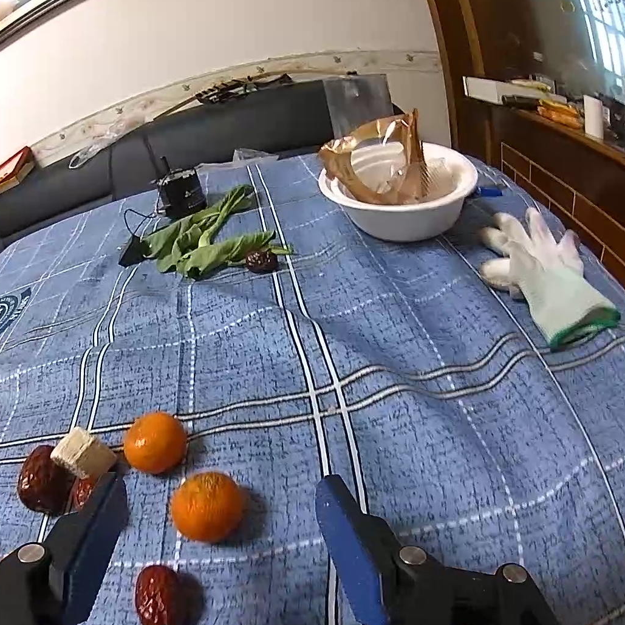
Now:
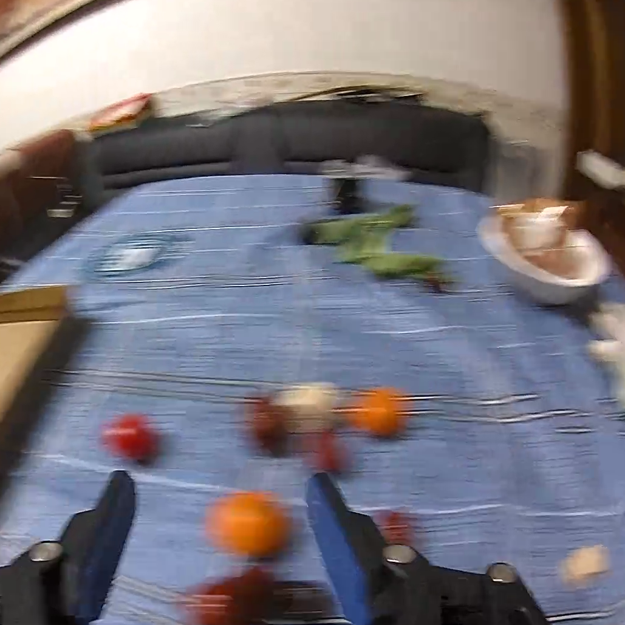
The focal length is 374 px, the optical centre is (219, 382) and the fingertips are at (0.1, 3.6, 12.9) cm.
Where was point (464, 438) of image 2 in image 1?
[280, 449]
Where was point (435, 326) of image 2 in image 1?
[243, 316]
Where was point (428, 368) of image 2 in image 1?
[228, 372]
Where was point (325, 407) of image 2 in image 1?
[96, 451]
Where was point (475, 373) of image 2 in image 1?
[293, 359]
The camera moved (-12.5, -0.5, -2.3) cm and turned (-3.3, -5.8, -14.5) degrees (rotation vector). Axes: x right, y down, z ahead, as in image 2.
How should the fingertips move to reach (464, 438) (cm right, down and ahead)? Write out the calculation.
In image 1: (280, 449)
Lens distortion: too large to triangulate
Depth by eye ≈ 20.6 cm
Right of the camera ≈ 16.2 cm
Down from the camera ≈ 3.7 cm
Offset = (right, down, depth) - fingertips = (16.2, 3.7, 20.6) - (0.1, 3.6, 12.9) = (16.1, 0.1, 7.7) cm
Would closing now pinch that exact spot? no
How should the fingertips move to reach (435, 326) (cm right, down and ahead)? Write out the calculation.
In image 1: (243, 316)
Lens distortion: too large to triangulate
Depth by eye ≈ 27.2 cm
Right of the camera ≈ 18.1 cm
Down from the camera ≈ -4.6 cm
Offset = (right, down, depth) - fingertips = (18.1, -4.6, 27.2) - (0.1, 3.6, 12.9) = (18.0, -8.2, 14.3) cm
Would closing now pinch that exact spot? no
